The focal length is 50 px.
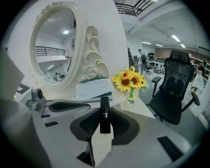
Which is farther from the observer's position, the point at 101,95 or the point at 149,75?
the point at 149,75

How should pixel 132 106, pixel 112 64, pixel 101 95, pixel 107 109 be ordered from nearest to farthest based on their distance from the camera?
pixel 107 109 → pixel 101 95 → pixel 132 106 → pixel 112 64

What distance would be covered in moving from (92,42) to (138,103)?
1.286ft

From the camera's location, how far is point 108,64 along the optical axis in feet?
0.901

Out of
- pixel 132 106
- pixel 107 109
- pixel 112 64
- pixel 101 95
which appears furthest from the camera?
pixel 112 64

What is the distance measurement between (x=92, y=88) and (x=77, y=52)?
0.183m

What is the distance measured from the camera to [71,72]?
0.730 ft

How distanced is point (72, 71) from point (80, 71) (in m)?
0.037

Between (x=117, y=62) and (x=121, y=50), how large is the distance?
0.073 m

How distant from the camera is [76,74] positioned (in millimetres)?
237

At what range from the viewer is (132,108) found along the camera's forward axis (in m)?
0.224

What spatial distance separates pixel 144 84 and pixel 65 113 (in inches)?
11.73

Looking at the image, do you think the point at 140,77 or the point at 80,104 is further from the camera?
the point at 140,77

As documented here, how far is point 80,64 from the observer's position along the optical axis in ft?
0.716

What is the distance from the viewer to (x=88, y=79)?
209 mm

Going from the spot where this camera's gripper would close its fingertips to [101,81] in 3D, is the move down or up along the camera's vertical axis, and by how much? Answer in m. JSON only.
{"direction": "up", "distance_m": 0.062}

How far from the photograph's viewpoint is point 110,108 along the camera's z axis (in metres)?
0.104

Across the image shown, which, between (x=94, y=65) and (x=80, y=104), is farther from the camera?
(x=94, y=65)

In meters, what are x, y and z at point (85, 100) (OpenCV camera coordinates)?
(-0.083, 0.070, 0.189)

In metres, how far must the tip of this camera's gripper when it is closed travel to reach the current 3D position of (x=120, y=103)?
0.101

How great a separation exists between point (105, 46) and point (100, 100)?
0.884ft

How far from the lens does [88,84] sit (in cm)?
20.2

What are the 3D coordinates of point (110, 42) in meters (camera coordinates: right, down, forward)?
(0.031, -0.224, 0.226)

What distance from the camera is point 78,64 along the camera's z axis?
213 mm

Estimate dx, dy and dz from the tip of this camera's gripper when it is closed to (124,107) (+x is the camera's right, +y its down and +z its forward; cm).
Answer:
(11.0, 7.3, 13.3)

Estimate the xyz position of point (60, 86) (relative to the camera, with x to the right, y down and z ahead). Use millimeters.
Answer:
(-280, 19, 250)

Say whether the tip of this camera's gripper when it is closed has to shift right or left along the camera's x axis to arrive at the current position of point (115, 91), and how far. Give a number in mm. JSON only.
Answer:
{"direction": "right", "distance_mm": 52}
